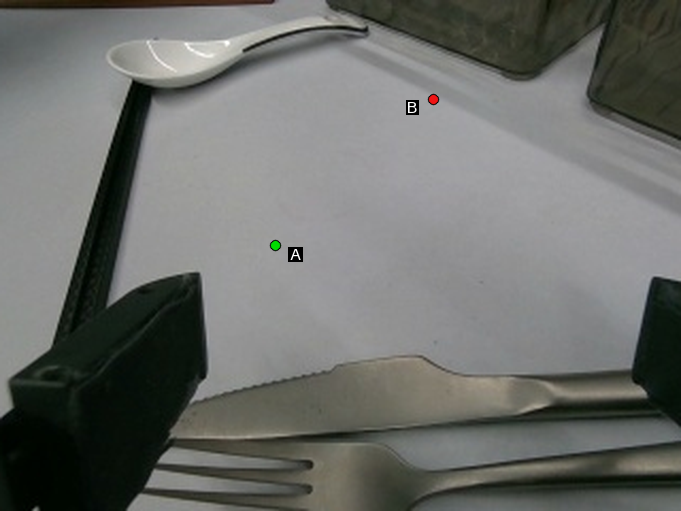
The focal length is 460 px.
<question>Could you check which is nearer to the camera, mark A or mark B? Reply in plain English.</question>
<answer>Mark A, I think.</answer>
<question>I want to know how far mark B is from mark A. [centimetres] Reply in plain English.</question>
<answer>Best guess: 10.1 centimeters.</answer>
